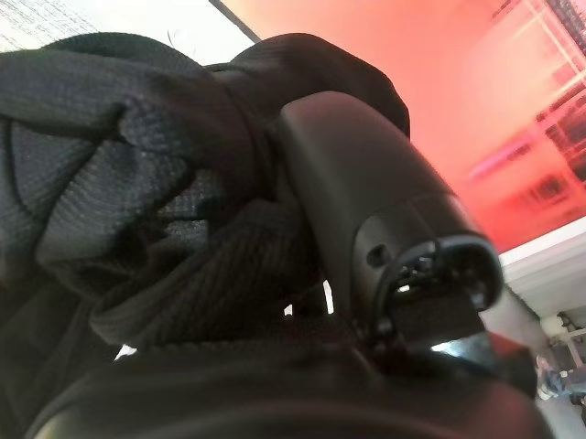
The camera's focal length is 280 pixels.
If I drew a straight line from pixel <110, 177> to the black garment at pixel <138, 175>, how long would it be?
0.007 meters
If I drew a straight line from pixel <131, 188> to pixel <131, 169>, how long would it be?
0.004 meters
What distance is the black garment at pixel <138, 175> from the camera at?
0.063 meters
From where this photo was taken, how far away is pixel <110, 177>?
0.064 meters
